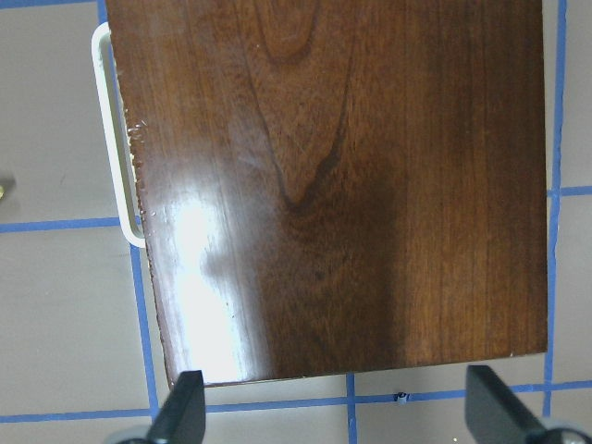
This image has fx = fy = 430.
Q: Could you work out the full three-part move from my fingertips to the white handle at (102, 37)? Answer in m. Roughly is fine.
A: 0.16 m left; 0.17 m up; 0.17 m forward.
